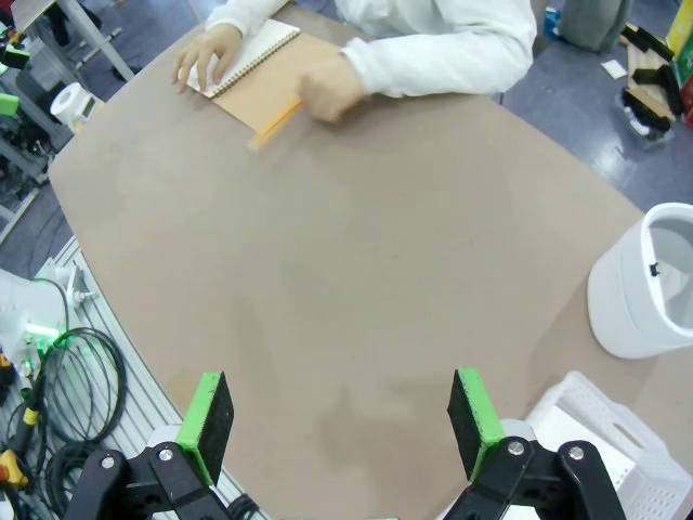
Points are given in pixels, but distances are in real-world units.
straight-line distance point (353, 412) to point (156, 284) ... 12.2 inches
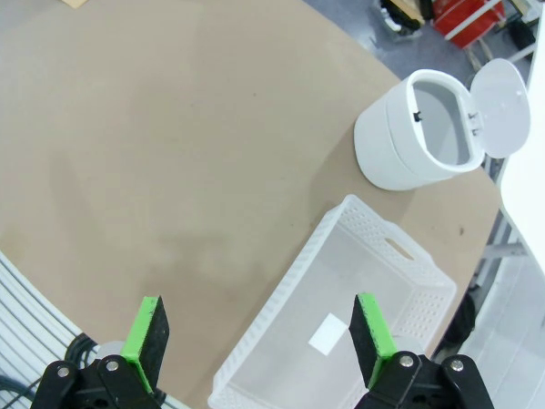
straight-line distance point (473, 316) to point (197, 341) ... 61.1 inches
